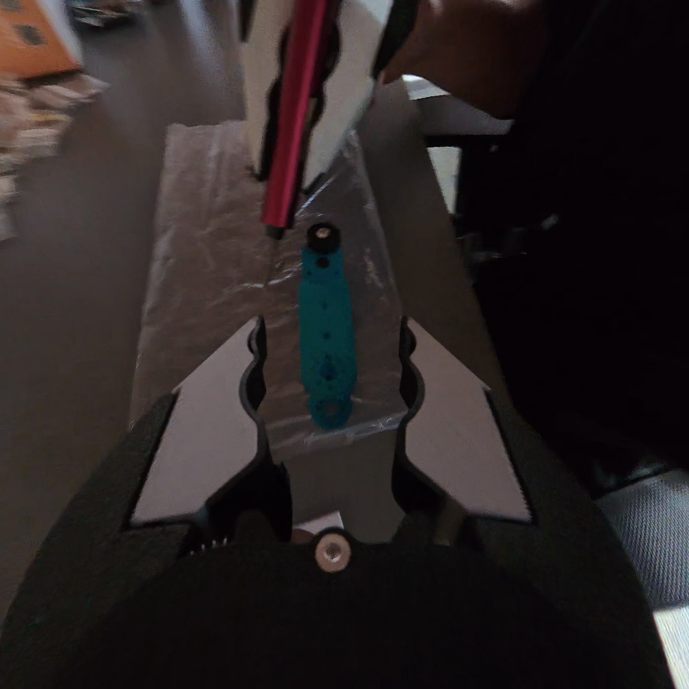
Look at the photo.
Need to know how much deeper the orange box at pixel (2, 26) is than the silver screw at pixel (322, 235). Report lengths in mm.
The orange box at pixel (2, 26) is farther by 111 millimetres.
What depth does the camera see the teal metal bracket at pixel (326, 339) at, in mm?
161 millimetres, roughly.
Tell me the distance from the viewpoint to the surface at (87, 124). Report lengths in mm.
I'd say 300 millimetres.
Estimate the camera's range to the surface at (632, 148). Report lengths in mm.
Looks like 202 millimetres.
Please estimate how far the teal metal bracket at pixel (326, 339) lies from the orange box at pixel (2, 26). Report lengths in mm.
I'd say 442 millimetres.
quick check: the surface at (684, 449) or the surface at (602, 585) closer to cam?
The surface at (602, 585) sits closer.
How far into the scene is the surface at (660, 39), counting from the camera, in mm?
Looks like 183 millimetres.
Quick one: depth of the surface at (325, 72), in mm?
It's roughly 170 millimetres from the lens.
